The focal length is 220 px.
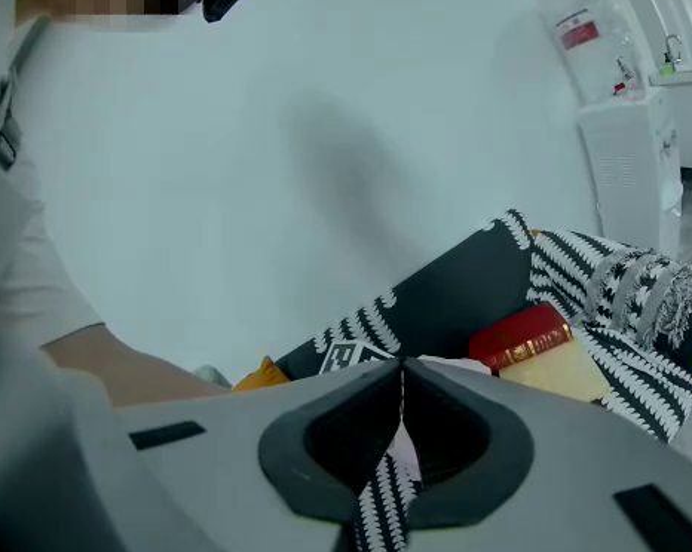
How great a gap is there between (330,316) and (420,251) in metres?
0.37

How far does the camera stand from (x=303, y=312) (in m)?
0.76

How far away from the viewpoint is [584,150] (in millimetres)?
477

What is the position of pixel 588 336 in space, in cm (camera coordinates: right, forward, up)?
(60.0, 36.2, -18.3)

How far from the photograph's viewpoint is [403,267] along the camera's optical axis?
0.69 meters

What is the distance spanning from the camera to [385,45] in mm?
436

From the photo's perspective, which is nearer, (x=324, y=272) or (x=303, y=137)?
(x=303, y=137)

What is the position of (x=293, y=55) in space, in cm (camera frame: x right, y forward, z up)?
(-18.5, 46.3, 59.7)

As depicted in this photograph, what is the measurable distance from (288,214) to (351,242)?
199 mm

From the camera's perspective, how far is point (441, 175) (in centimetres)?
57.8

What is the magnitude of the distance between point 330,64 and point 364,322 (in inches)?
30.46

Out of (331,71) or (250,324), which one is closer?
(331,71)

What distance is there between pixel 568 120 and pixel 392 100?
2.288ft

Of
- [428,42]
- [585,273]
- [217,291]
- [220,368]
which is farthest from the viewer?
[220,368]

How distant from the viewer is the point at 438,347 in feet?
2.23

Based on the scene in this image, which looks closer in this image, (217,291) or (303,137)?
(303,137)

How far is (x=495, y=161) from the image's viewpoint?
0.55m

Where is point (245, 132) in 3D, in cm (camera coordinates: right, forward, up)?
(-30.1, 55.5, 38.8)

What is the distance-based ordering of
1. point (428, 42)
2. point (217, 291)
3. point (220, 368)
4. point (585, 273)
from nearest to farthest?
point (585, 273), point (428, 42), point (217, 291), point (220, 368)

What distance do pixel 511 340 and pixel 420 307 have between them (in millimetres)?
281

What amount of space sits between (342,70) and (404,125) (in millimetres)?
238

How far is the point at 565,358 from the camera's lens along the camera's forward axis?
1.201 ft

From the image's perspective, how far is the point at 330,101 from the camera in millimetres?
514
